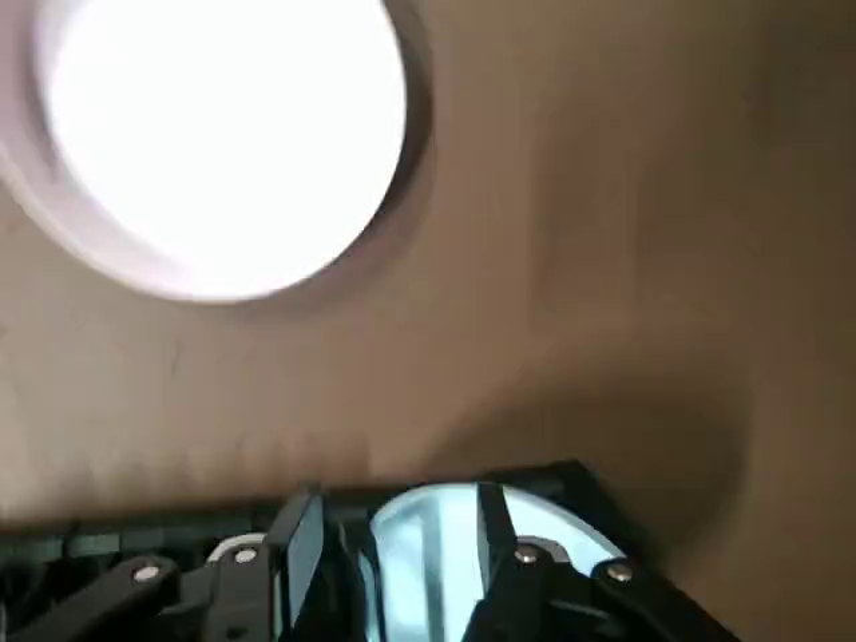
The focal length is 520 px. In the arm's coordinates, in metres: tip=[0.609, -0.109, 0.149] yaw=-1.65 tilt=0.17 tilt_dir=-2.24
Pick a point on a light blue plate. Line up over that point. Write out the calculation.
Light blue plate: at (460, 528)
Going straight down, the gripper lands at: (379, 367)
Gap right in the picture ≈ 0.041 m
Gap up in the picture ≈ -0.084 m
Picture right, in the arm's axes = (cos(yaw), sin(yaw)) = (cos(-1.65), sin(-1.65)) = (-0.079, -0.997)
Picture up, in the arm's axes = (-sin(yaw), cos(yaw)) = (0.997, -0.079)
Move = gap right × picture right + gap up × picture up = 0.041 × (-0.079, -0.997) + (-0.084) × (0.997, -0.079) = (-0.087, -0.034) m
Goal = tip + move = (0.609, -0.109) + (-0.087, -0.034) = (0.522, -0.143) m
Length of the move = √((-0.087)² + (-0.034)²) = 0.093 m
Lined up before the move (within 0.02 m)? 0.093 ≥ 0.02, so no
